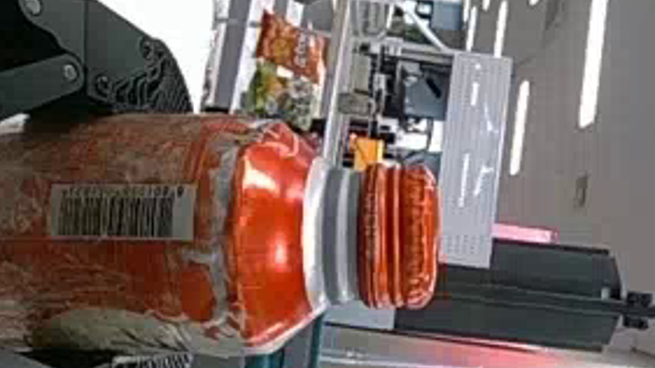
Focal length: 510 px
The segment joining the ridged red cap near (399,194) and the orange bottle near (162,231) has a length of 6.0 centimeters.
